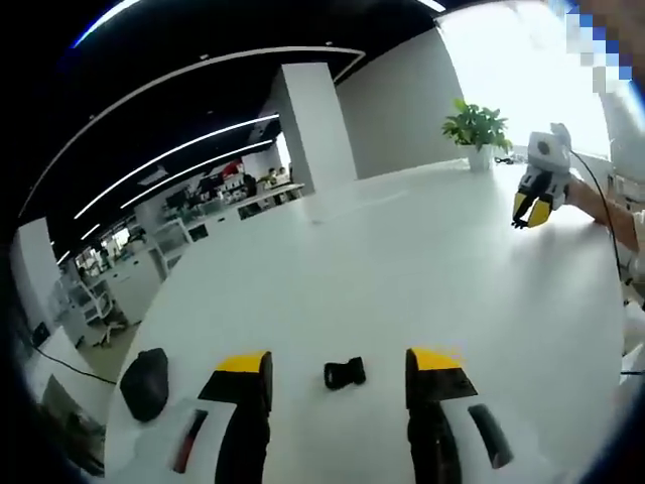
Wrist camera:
[request] How far is pixel [241, 262] from me, looking through this camera? Tell me briefly.
[reply] Pixel [241, 262] sits about 41.8 centimeters away.
[request] How far does the camera sit from pixel [386, 95]? Tell me briefly.
[reply] 251.6 centimeters.
[request] How long would a straight line from pixel [279, 77] to pixel [279, 359] be? Tell me briefly.
[reply] Straight line: 360.8 centimeters.
[request] How far would I have to move to get from pixel [386, 95] to pixel [241, 262] in a straight line? Tell me briefly.
[reply] About 335.6 centimeters, straight-line.
